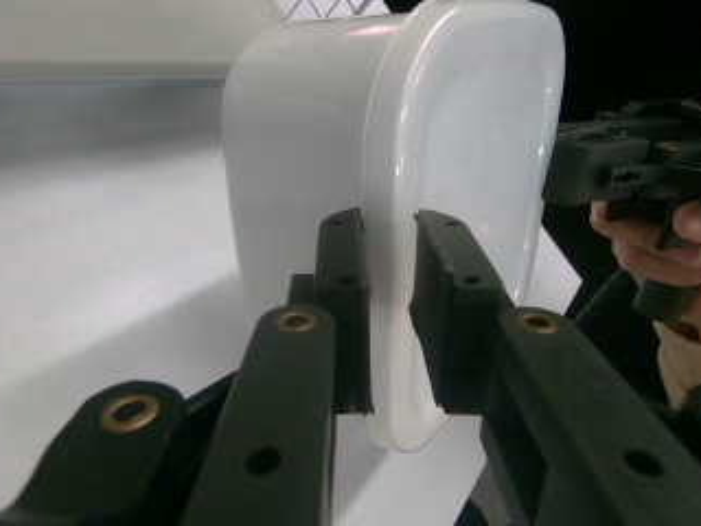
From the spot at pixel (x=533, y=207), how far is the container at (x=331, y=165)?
About 100 millimetres.

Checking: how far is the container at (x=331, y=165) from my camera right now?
About 131 millimetres from the camera.

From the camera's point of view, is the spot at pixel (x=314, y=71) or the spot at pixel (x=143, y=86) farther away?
The farther one is the spot at pixel (x=143, y=86).

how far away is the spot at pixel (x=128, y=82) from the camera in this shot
It's roughly 255 millimetres from the lens.

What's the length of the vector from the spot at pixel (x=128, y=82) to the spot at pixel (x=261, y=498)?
It comes to 265 millimetres.

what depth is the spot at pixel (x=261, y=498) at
It's roughly 46 millimetres from the lens.

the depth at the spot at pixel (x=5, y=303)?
Somewhere near 172 millimetres.

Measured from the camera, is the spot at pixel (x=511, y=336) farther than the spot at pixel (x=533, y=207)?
no

